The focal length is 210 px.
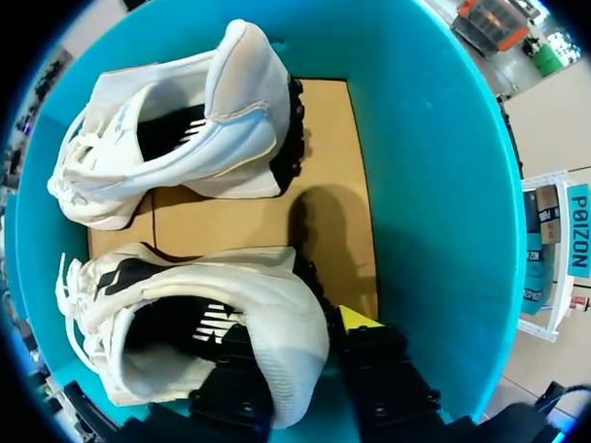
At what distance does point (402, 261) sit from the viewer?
12.2cm

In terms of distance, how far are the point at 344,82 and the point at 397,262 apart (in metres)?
0.187

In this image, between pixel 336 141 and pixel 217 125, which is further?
pixel 336 141

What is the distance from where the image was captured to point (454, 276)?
0.071 m

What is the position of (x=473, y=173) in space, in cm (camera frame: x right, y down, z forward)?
(6.8, -2.0, 5.5)

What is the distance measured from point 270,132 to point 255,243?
97mm

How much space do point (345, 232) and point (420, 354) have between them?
0.376 feet

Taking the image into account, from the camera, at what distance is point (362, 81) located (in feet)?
0.468

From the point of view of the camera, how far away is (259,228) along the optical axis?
170 mm

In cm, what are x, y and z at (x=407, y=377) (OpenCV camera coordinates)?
(3.9, 5.7, 4.9)

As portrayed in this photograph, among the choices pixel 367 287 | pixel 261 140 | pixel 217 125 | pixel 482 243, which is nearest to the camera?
pixel 482 243

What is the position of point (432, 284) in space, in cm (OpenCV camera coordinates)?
(7.4, 3.4, 9.0)

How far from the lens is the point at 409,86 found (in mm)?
83

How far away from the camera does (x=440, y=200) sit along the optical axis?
0.079 m

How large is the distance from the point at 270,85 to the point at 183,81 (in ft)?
0.272

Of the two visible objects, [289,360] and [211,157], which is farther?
[211,157]

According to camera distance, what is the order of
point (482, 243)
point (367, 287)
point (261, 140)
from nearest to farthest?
point (482, 243), point (261, 140), point (367, 287)

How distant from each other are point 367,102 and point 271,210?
0.123 m

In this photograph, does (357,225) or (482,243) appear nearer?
(482,243)

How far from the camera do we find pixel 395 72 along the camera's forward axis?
0.298 ft

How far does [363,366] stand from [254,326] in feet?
0.146

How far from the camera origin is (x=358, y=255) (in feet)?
0.555

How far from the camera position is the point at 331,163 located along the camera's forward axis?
174 mm
